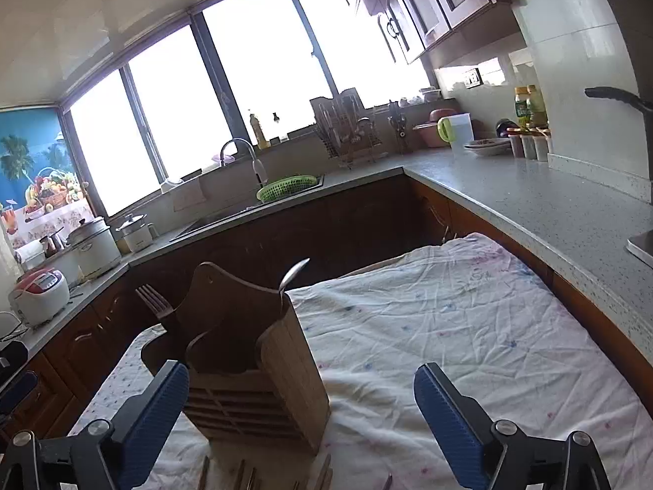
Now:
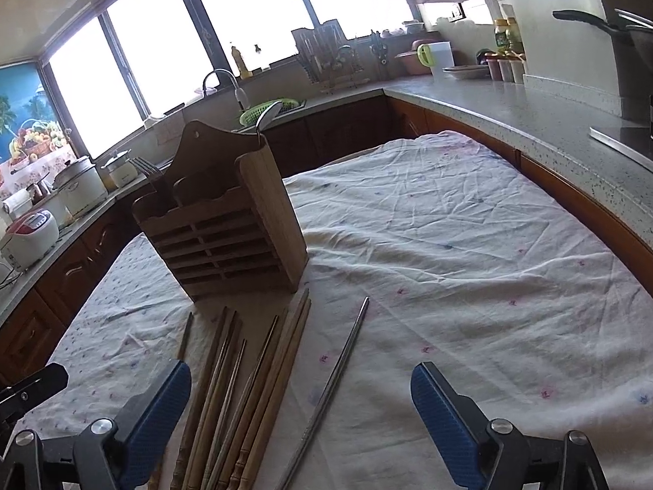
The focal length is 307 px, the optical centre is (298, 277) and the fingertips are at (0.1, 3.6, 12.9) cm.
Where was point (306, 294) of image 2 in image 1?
[327, 462]
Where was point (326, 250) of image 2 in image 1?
[349, 404]
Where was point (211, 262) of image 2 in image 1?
[229, 420]
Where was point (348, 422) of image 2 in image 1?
out of view
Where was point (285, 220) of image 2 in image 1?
[308, 386]
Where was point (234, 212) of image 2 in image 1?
[254, 391]
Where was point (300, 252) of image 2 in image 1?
[322, 411]
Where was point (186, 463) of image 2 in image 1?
out of view
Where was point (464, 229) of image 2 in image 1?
[495, 387]
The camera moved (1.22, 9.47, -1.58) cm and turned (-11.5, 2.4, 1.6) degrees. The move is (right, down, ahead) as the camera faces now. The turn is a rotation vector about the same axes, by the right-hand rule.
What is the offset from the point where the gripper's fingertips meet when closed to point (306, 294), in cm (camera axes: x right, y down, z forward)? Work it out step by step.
Match in image 1: (327, 462)
Lens distortion: too large to triangulate
Depth ≈ 27.3 cm
Right of the camera = (x − centre x) × depth ÷ focal length = (306 − 298) × 27.3 ÷ 307 = 0.7 cm
Down from the camera = (y − centre y) × depth ÷ focal length = (294 − 277) × 27.3 ÷ 307 = 1.5 cm
From the fingertips = (right, down, depth) − fingertips = (0.7, 1.5, 27.3) − (0.1, 3.6, 12.9) = (0.6, -2.1, 14.4) cm
If I closed now, would that point be between the fingertips? no
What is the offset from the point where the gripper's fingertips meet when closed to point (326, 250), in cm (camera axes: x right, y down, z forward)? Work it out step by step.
Match in image 1: (349, 404)
Lens distortion: too large to triangulate
Depth ≈ 32.0 cm
Right of the camera = (x − centre x) × depth ÷ focal length = (326 − 298) × 32.0 ÷ 307 = 2.9 cm
Down from the camera = (y − centre y) × depth ÷ focal length = (250 − 277) × 32.0 ÷ 307 = -2.8 cm
From the fingertips = (right, down, depth) − fingertips = (2.9, -2.8, 32.0) − (0.1, 3.6, 12.9) = (2.8, -6.4, 19.1) cm
If I closed now, would that point be between the fingertips? no
